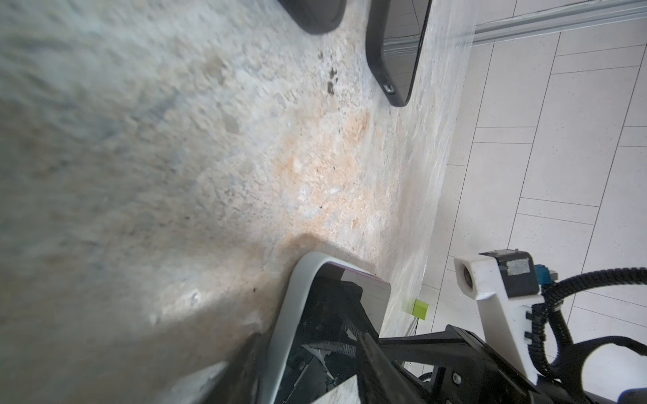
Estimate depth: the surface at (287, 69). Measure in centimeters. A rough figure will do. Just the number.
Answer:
8
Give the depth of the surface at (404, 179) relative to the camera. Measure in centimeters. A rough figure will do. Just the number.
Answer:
26
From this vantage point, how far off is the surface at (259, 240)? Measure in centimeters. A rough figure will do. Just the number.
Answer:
9
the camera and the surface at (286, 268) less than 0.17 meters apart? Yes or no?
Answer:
yes
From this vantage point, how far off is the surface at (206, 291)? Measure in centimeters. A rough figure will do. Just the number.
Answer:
7
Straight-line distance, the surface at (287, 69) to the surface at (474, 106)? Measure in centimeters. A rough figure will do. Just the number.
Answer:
73
